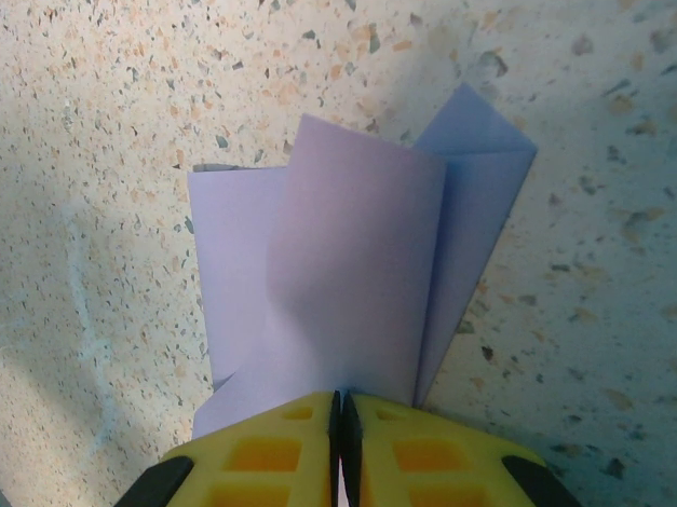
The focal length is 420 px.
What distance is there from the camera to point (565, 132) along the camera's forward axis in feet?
0.192

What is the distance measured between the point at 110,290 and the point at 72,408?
0.088 m

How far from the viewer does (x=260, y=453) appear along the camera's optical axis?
70mm

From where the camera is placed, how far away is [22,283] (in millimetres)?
206

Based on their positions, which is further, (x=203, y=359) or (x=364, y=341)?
(x=203, y=359)

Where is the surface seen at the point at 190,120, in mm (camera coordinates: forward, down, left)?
(106, -33, 37)

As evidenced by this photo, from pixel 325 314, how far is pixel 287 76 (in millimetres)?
51

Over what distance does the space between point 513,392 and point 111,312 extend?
0.458 feet

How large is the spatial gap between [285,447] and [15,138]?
0.183 meters

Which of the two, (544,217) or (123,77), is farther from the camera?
(123,77)

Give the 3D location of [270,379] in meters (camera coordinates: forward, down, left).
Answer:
(0.111, 0.033, 0.018)

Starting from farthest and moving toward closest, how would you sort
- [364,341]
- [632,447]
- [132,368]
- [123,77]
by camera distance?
[132,368], [123,77], [364,341], [632,447]

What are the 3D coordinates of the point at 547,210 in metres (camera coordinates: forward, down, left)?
(0.062, -0.006, -0.031)

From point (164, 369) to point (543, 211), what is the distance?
4.89 inches

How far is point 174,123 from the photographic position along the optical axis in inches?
4.33

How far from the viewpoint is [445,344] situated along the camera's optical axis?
77mm

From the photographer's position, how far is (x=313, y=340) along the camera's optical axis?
0.098m

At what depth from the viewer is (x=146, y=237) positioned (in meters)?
0.129

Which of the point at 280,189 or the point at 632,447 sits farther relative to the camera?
the point at 280,189

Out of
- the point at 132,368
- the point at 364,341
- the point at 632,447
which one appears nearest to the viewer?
the point at 632,447

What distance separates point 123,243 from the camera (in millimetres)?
138

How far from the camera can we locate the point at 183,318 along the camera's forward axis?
12.6 cm
